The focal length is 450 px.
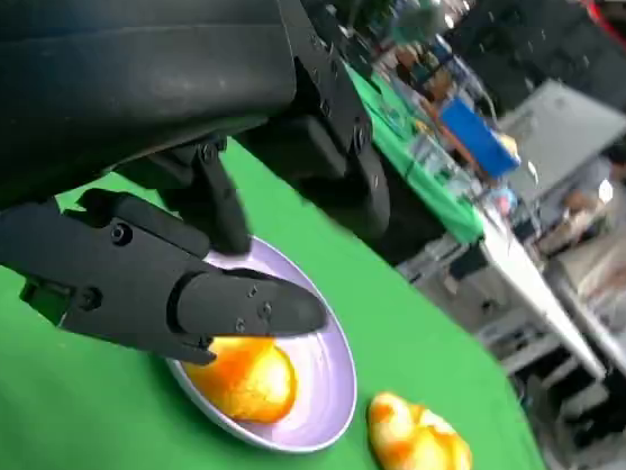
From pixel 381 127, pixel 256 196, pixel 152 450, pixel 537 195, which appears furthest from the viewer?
pixel 537 195

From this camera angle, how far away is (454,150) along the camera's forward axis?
4.246 ft

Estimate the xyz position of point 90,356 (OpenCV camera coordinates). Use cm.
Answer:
(-12.8, 7.0, 25.2)

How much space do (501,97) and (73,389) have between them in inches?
119.88

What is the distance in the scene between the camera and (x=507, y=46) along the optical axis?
276.8 cm

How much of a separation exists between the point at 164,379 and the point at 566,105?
6.268 feet

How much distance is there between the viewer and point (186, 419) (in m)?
0.268

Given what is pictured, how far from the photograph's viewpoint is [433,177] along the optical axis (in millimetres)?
1192

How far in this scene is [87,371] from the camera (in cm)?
24.4

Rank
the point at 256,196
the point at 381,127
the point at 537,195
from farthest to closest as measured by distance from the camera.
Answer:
the point at 537,195 → the point at 381,127 → the point at 256,196

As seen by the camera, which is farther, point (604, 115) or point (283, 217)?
point (604, 115)

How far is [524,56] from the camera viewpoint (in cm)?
270.3

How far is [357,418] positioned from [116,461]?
0.745 feet

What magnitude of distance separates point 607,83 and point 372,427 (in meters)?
2.749

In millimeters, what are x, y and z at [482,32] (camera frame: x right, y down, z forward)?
(1104, -1328, 2858)

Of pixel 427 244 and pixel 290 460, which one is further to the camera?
pixel 427 244

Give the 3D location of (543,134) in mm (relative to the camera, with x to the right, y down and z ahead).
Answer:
(891, -391, 1711)

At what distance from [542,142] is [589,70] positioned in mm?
1198

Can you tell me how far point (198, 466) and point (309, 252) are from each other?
13.01 inches

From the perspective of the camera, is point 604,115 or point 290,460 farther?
point 604,115

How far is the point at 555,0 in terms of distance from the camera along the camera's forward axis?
259.7 cm

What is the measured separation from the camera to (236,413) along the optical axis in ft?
0.916

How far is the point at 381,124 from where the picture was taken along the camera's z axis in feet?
3.720
